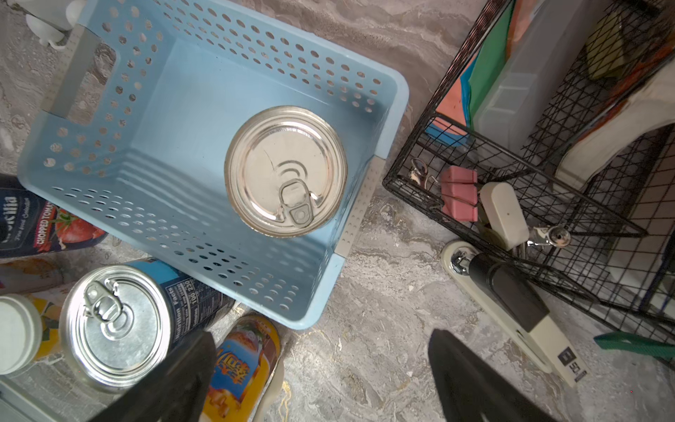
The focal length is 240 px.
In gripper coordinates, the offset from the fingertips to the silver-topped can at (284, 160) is 30 mm to the left, 41 mm up and 103 mm forward.
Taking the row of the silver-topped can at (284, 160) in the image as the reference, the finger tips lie below it.
